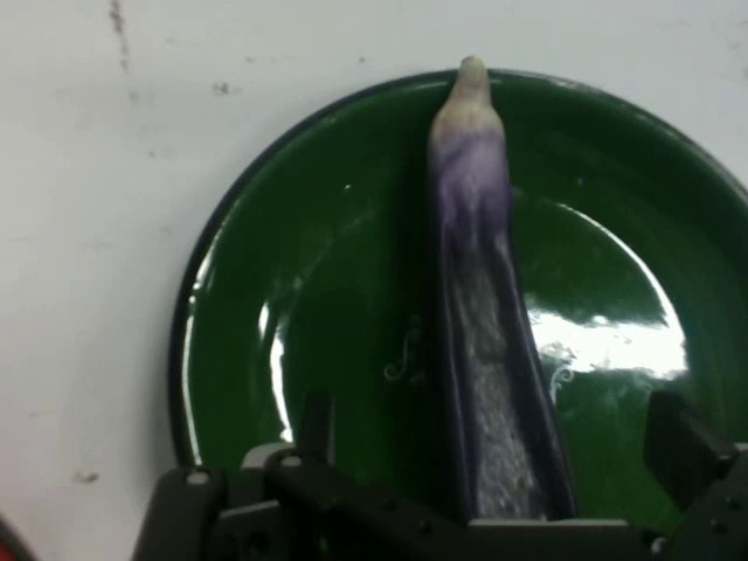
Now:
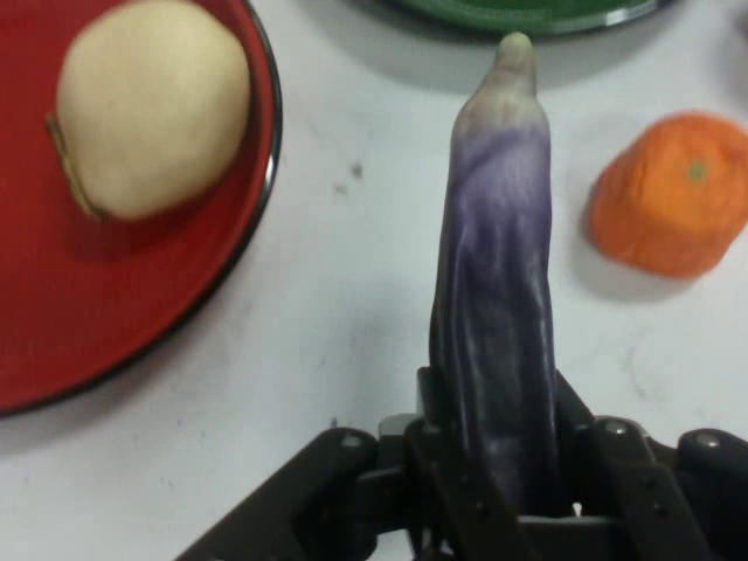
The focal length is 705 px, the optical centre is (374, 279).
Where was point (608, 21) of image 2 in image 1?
out of view
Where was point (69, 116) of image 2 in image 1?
out of view
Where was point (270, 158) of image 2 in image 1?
out of view
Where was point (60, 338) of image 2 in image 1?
out of view
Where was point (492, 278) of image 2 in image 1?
moved
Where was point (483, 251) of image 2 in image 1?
moved
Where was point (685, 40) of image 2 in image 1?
out of view
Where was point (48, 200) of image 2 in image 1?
out of view
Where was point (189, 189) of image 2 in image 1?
out of view
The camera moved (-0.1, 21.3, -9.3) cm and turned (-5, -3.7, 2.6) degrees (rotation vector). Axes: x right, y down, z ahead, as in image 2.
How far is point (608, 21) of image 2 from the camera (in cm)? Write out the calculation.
In image 1: out of view, so can't triangulate
Estimated depth: about 31.3 cm
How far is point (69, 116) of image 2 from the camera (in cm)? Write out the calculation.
In image 1: out of view, so can't triangulate
Estimated depth: about 26.8 cm
